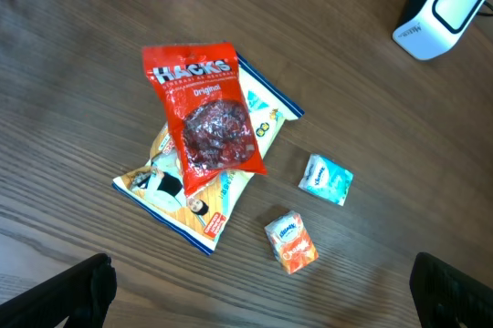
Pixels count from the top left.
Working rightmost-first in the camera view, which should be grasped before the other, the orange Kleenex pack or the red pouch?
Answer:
the orange Kleenex pack
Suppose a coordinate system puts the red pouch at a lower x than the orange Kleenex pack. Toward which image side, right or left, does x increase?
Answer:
right
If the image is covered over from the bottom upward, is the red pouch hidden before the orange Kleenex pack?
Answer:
no
